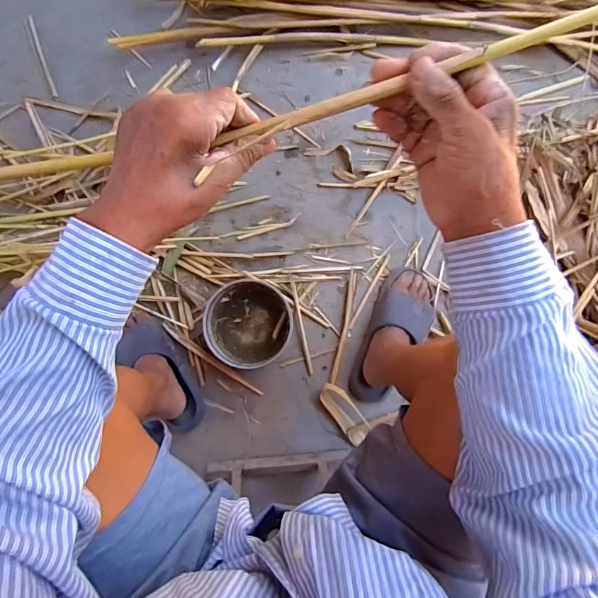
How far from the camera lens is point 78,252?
259 millimetres

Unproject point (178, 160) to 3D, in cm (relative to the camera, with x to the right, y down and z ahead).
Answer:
(-7.7, -8.8, 26.1)

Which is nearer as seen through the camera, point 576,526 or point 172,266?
point 576,526

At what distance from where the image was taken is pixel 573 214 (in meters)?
0.819

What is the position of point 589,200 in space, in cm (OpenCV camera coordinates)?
(57.5, -19.4, 80.8)

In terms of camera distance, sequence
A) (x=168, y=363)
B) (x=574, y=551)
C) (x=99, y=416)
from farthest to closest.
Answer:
(x=168, y=363), (x=99, y=416), (x=574, y=551)

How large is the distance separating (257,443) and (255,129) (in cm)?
66.3

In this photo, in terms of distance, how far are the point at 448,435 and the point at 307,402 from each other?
0.456 metres

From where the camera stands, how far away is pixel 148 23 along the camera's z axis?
32.49 inches

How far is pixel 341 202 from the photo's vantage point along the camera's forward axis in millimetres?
830

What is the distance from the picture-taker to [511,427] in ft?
0.973

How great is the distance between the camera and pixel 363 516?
43.8cm

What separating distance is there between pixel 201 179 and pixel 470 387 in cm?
25.4

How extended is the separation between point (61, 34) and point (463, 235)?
0.910m

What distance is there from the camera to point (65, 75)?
80.9 centimetres

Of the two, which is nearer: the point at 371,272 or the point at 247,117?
the point at 247,117

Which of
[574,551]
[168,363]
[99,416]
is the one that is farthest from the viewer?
[168,363]

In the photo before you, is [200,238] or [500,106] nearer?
[500,106]

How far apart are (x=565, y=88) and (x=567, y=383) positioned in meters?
0.862

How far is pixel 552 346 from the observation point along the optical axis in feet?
0.939

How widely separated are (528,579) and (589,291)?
2.330ft

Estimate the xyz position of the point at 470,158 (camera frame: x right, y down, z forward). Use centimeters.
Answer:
(11.0, -9.0, 26.3)

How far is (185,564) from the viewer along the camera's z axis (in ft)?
1.345
